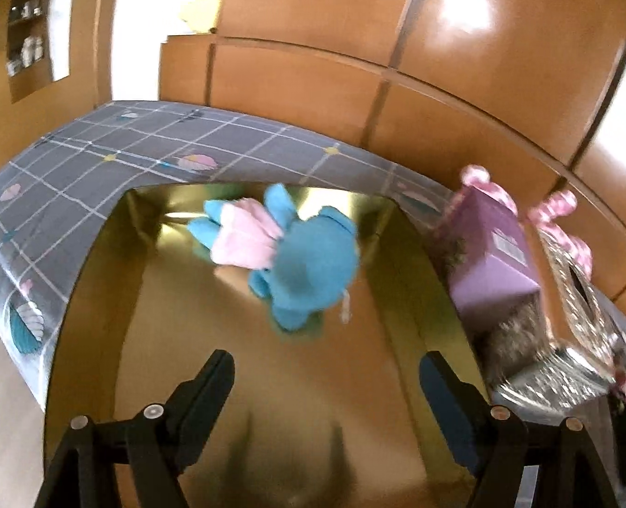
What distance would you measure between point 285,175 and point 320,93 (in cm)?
23.4

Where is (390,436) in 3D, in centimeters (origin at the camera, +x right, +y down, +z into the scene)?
(5.4, 12.9, 16.5)

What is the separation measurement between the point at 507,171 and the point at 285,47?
0.480 meters

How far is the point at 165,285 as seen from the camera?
0.713ft

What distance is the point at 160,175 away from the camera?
332mm

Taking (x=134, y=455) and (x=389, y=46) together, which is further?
(x=389, y=46)

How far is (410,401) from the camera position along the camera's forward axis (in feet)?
0.613

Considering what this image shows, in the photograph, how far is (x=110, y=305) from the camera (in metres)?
0.187

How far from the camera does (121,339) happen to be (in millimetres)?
174

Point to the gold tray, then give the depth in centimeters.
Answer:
[96,276], 17.4 centimeters

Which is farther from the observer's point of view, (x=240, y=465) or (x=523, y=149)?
(x=523, y=149)

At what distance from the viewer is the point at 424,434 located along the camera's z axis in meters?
0.168

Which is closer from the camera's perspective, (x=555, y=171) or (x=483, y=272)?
(x=483, y=272)

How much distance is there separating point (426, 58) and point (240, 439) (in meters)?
0.555

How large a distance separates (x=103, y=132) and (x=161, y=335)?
49.3cm

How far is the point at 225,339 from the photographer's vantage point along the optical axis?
19.7 cm

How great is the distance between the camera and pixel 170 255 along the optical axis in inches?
9.45

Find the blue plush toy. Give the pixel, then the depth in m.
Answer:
[302,267], 0.189 m

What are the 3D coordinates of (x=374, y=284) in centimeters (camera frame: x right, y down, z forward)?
(5.9, 2.9, 26.5)
